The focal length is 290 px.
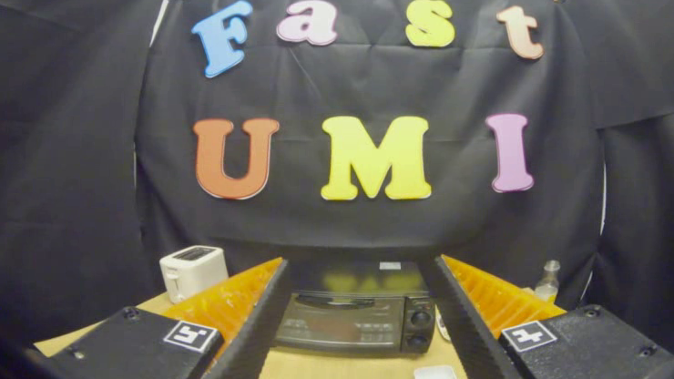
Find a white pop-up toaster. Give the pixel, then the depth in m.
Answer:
(193, 271), 0.686 m

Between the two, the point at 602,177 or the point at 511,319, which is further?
the point at 602,177

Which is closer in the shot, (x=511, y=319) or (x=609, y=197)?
(x=511, y=319)

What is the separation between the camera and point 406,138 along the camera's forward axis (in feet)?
3.00

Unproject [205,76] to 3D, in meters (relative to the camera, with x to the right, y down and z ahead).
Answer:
(-0.516, -0.469, 0.957)

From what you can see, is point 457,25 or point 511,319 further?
point 457,25

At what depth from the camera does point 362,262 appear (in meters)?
0.71

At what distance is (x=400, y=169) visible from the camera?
2.988 ft

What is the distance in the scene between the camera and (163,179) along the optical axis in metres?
0.95

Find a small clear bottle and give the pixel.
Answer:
[548,281]

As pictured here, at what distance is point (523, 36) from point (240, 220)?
4.329 feet

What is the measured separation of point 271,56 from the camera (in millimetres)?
940

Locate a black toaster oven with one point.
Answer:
(350,320)

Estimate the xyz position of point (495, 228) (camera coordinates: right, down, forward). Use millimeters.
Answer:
(518, 165, 865)

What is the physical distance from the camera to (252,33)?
3.092 ft

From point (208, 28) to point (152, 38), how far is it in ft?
0.88

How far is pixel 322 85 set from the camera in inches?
36.77

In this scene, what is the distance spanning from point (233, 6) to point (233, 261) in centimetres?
113.8

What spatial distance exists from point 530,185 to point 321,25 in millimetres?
1002

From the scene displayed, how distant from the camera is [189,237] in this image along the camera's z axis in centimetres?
95.4
